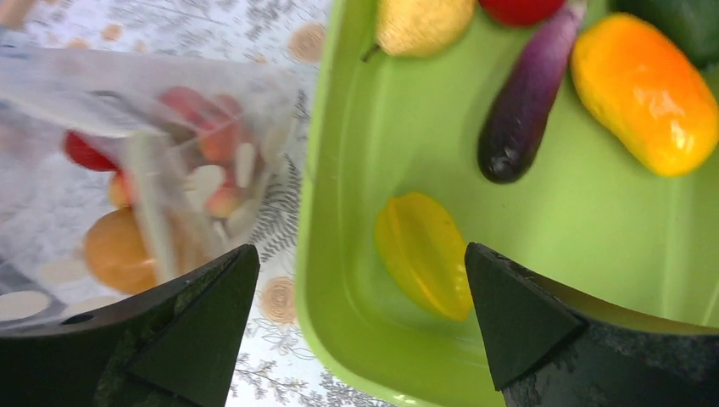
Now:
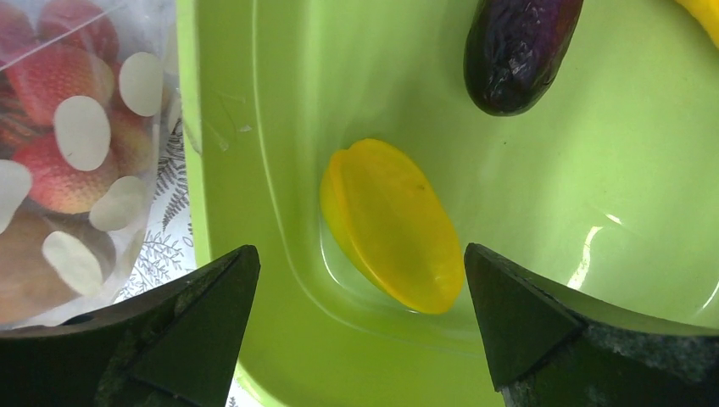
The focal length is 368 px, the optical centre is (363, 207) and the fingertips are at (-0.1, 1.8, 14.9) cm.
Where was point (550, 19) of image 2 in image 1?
[528, 126]
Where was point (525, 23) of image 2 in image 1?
[513, 127]
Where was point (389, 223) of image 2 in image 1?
[427, 244]
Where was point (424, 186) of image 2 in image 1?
[450, 223]
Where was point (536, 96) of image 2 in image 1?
[522, 170]
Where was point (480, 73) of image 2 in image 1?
[486, 154]
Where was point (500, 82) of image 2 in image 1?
[499, 159]
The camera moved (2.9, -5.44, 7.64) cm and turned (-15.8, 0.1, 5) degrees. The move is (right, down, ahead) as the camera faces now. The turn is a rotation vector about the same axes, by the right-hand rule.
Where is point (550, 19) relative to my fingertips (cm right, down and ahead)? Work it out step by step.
In image 1: (528, 126)
Lens distortion: small
Without the rotation = (528, 126) rotated by (15.8, -0.1, -5) degrees = (533, -7)
Shift in y = -7 - 19 = -26 px
Pixels from centre = -7 - 207 = -214 px
Depth = (focal length * move down - pixels from centre * move ahead) / shift = (368 * (-5.44) - (-214) * 7.64) / (-26) = (-2001.92 - (-1634.96)) / (-26) = -366.96 / (-26) = 14.1 cm
Right of the camera ≈ 7.2 cm
Down from the camera ≈ -7.3 cm
From the fingertips = (right, down, depth) - fingertips = (7.2, -7.3, 14.1) - (-0.1, 1.8, 14.9) = (7.3, -9.1, -0.8) cm
Would closing now pinch that exact spot? no
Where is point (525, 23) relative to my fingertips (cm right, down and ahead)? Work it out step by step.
In image 1: (513, 127)
Lens distortion: small
Without the rotation = (513, 127) rotated by (15.8, -0.1, -5) degrees = (516, -4)
Shift in y = -4 - 23 = -27 px
Pixels from centre = -4 - 207 = -211 px
Depth = (focal length * move down - pixels from centre * move ahead) / shift = (368 * (-5.44) - (-211) * 7.64) / (-27) = (-2001.92 - (-1612.04)) / (-27) = -389.88 / (-27) = 14.4 cm
Right of the camera = (x - centre x) * depth / focal length = (525 - 363) * 14.4 / 368 = 6.3 cm
Down from the camera = (y - centre y) * depth / focal length = (23 - 207) * 14.4 / 368 = -7.2 cm
From the fingertips = (right, down, depth) - fingertips = (6.3, -7.2, 14.4) - (-0.1, 1.8, 14.9) = (6.4, -9.0, -0.5) cm
Would closing now pinch that exact spot? no
